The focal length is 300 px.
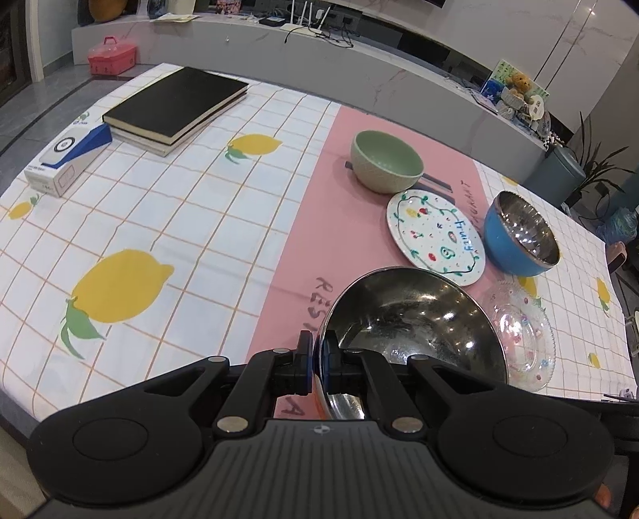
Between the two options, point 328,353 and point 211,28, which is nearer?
point 328,353

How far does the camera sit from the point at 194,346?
0.22m

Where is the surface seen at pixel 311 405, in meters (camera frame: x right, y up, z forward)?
(-0.006, -0.110, 0.218)

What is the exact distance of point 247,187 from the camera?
325 mm

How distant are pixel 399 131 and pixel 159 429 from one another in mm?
570

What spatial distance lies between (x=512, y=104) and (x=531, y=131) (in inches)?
8.26

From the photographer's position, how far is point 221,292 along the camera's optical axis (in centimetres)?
25.0

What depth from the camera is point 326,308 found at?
267 mm

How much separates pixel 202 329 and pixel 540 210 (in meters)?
0.68

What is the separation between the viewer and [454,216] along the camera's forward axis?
1.260 feet

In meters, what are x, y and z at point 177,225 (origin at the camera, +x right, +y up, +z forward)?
(-0.142, 0.041, 0.273)

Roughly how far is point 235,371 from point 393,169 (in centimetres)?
35.8

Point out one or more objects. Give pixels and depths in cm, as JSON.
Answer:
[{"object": "tabletop", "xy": [167, 223], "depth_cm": 27.1}]

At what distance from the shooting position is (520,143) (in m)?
1.27

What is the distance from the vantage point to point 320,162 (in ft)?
1.25

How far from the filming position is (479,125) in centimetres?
128.1

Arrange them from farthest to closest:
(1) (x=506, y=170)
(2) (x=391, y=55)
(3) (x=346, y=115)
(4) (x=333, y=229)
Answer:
(1) (x=506, y=170) → (2) (x=391, y=55) → (3) (x=346, y=115) → (4) (x=333, y=229)

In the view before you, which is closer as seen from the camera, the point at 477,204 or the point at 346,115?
the point at 477,204
